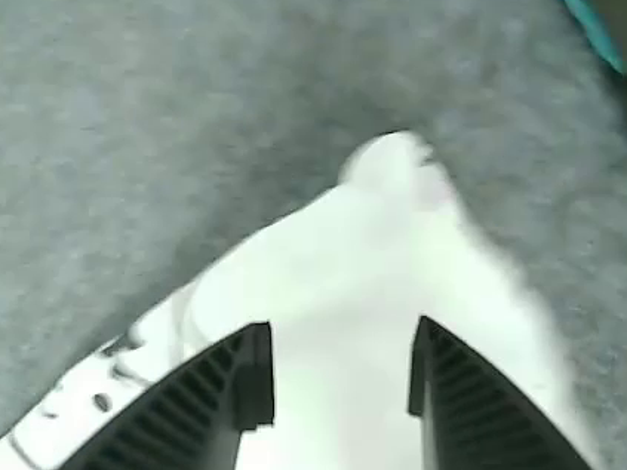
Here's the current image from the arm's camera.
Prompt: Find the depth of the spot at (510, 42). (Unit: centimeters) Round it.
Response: Looks like 25cm.

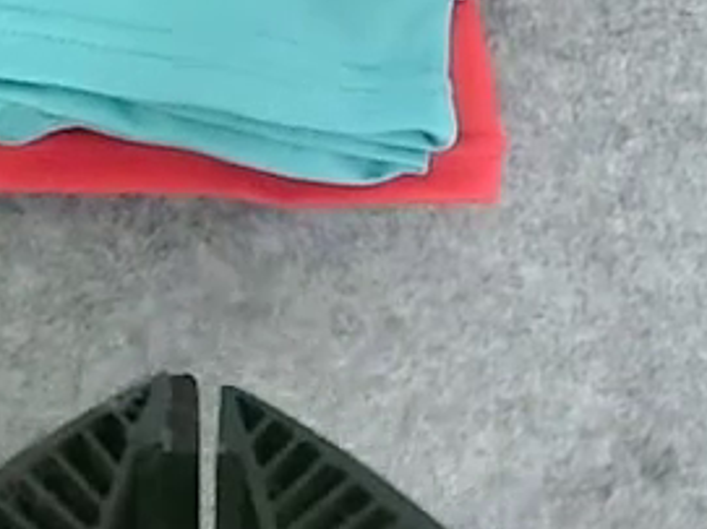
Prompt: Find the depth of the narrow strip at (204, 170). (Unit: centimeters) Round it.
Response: Looks like 27cm.

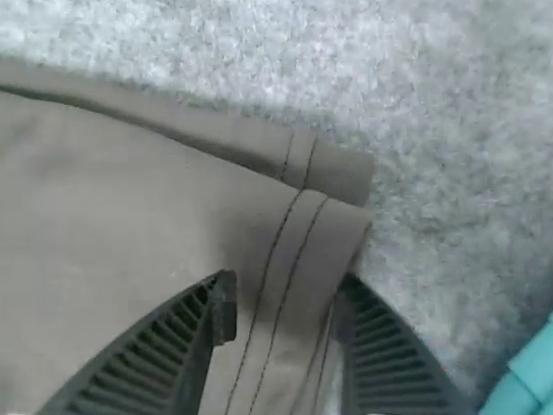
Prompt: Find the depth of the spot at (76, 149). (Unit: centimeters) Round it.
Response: Looks like 14cm.

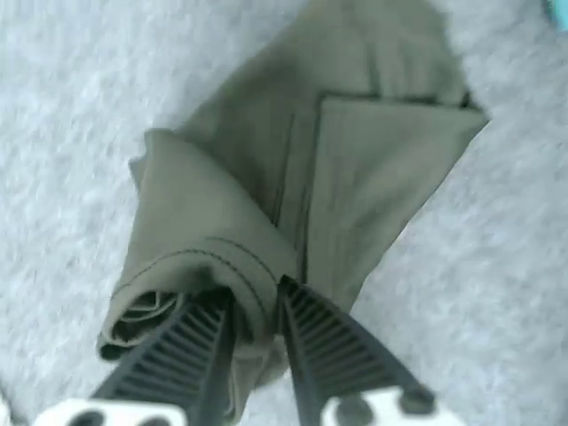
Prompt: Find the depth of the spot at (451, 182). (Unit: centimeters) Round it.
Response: Looks like 22cm.

